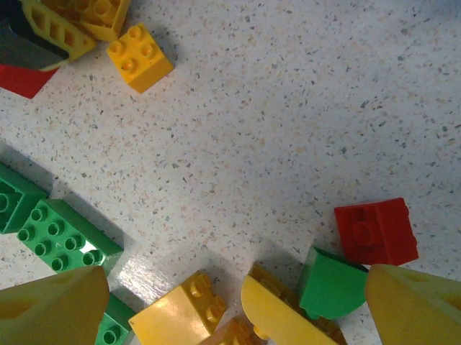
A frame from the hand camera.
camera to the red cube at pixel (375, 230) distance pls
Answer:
About 139 millimeters
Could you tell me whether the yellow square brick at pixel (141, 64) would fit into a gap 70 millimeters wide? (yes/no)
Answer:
Yes
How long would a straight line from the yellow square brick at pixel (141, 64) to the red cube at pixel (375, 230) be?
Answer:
About 171 millimeters
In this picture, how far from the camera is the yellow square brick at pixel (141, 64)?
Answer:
About 184 millimeters
